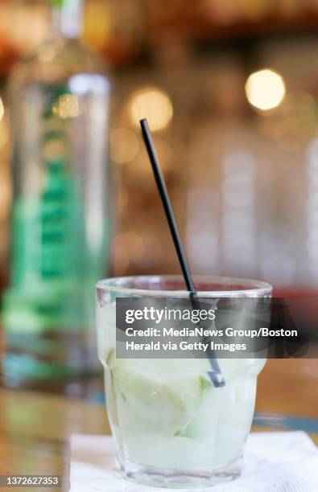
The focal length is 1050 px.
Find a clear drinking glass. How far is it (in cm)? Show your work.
Location: (175, 395)
Edges: (158, 276), (192, 486)
Size in the image = sqrt((192 - 158)^2 + (486 - 276)^2) = 213 px
True size: about 10.2 cm
Distance = focal length * true size / size in the image = 1050 * 10.2 / 213 = 50.3 cm
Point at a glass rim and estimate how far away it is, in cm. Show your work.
Location: (220, 280)
Edges: (96, 284), (271, 288)
Size in the image = sqrt((271 - 96)^2 + (288 - 284)^2) = 175 px
True size: about 8.6 cm
Distance = focal length * true size / size in the image = 1050 * 8.6 / 175 = 51.6 cm
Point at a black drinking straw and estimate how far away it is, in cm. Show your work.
Location: (176, 239)
Edges: (142, 120), (220, 386)
Size in the image = sqrt((220 - 142)^2 + (386 - 120)^2) = 277 px
True size: about 13.7 cm
Distance = focal length * true size / size in the image = 1050 * 13.7 / 277 = 51.9 cm
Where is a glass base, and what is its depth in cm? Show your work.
Location: (180, 475)
Edges: (122, 473), (240, 475)
Size in the image = sqrt((240 - 122)^2 + (475 - 473)^2) = 118 px
True size: about 5.5 cm
Distance = focal length * true size / size in the image = 1050 * 5.5 / 118 = 48.9 cm
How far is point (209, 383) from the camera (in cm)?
49.6
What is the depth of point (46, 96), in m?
0.737
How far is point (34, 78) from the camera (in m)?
0.742
